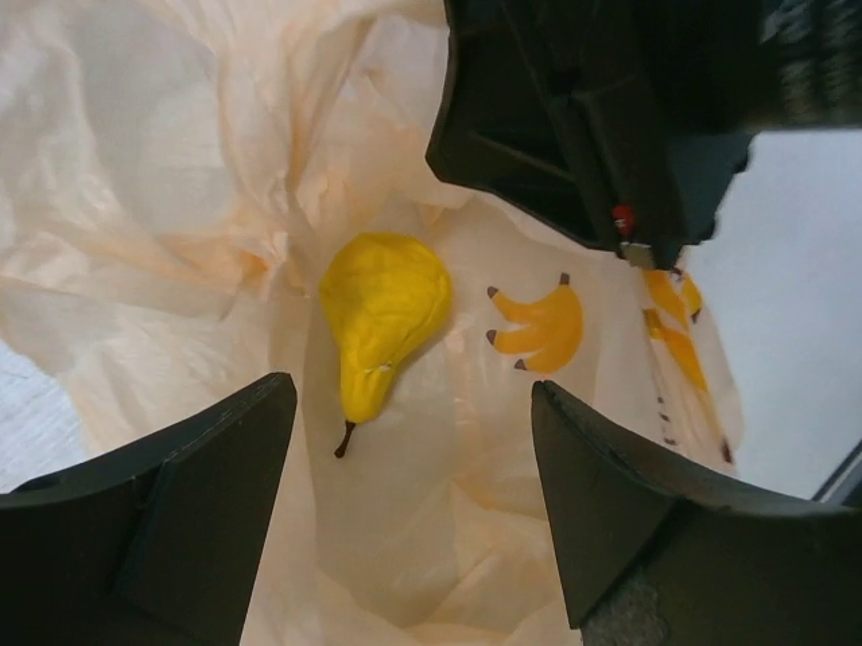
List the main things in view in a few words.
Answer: Yellow pear, pale bag with banana print, black gripper parts
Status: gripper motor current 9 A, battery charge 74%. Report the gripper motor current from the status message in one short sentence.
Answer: The gripper motor current is 9 A.
In the left-right direction, how far is the plastic bag near [162, 202] from the fingers in centimeters?
Answer: 13.5 cm to the left
Are my fingertips within 5 cm of the yellow pear near [384, 312]? Reply YES or NO.
Answer: NO
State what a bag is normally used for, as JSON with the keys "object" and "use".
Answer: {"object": "bag", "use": "carrying or storing items"}
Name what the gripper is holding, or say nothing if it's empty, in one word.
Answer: Nothing
